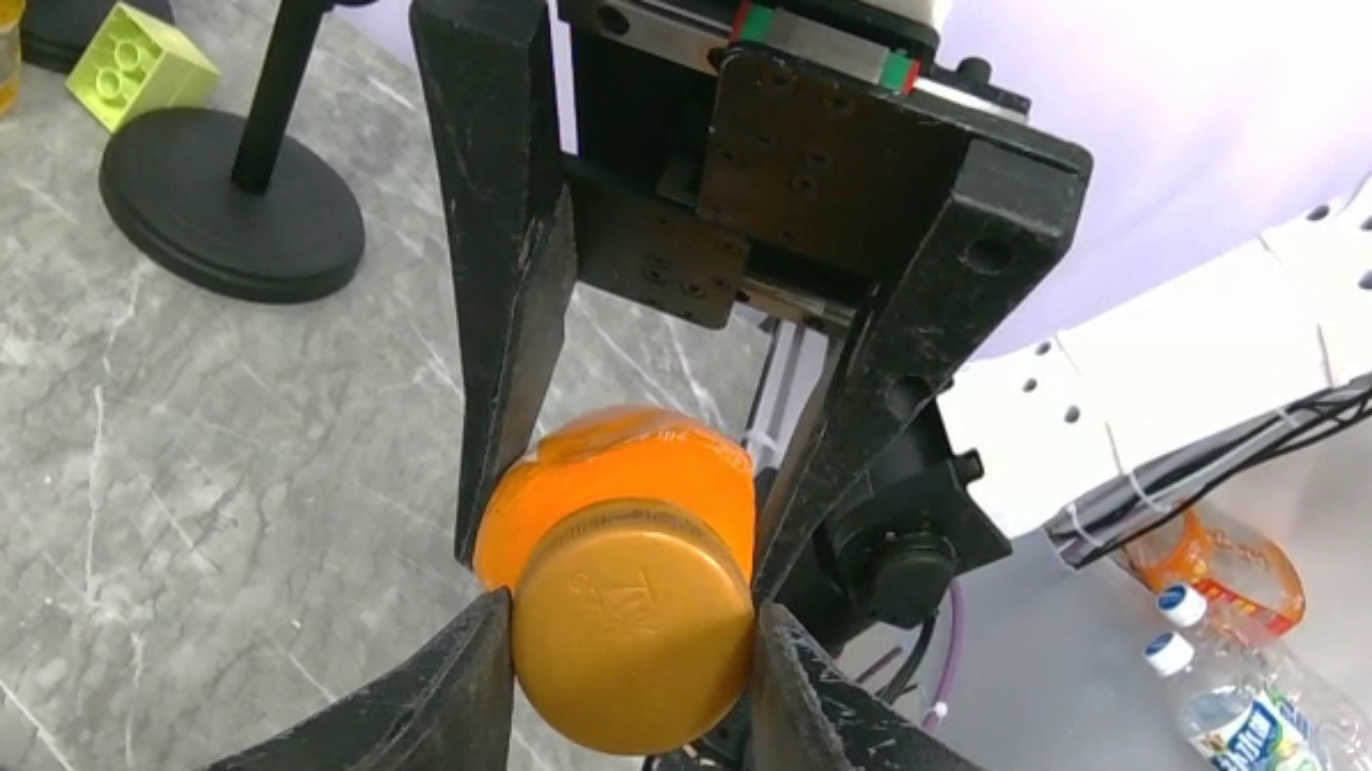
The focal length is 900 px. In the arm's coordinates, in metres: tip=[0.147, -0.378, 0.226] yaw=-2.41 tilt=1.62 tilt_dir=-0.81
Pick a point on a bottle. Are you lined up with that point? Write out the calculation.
Bottle: pixel (616, 533)
Where the gripper would land, going straight down: (640, 621)
Gap right in the picture ≈ -0.012 m
Gap up in the picture ≈ 0.003 m
Picture right, in the arm's axes = (cos(yaw), sin(yaw)) = (cos(-2.41), sin(-2.41)) = (-0.744, -0.668)
Picture up, in the arm's axes = (-sin(yaw), cos(yaw)) = (0.668, -0.744)
Move = gap right × picture right + gap up × picture up = -0.012 × (-0.744, -0.668) + 0.003 × (0.668, -0.744) = (0.011, 0.006) m
New position = tip + move = (0.147, -0.378) + (0.011, 0.006) = (0.158, -0.372) m
Distance to move = √(0.011² + 0.006²) = 0.013 m
Lined up (within 0.02 m)? 0.013 < 0.02, so yes
